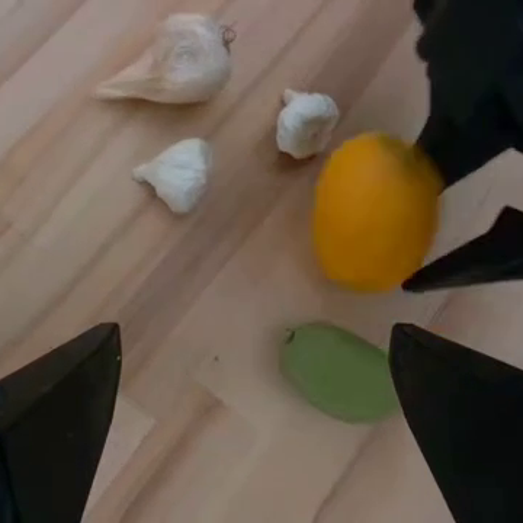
side shift to align with the green fruit at pixel [333, 365] ... Right by 1.6 inches
the yellow fruit at pixel [381, 183] in-plane end effector correction ... Right by 2.3 inches, up by 0.8 inches
wrist cam up-down from the gripper axis to the green fruit at pixel [333, 365] ... Down by 2.3 inches
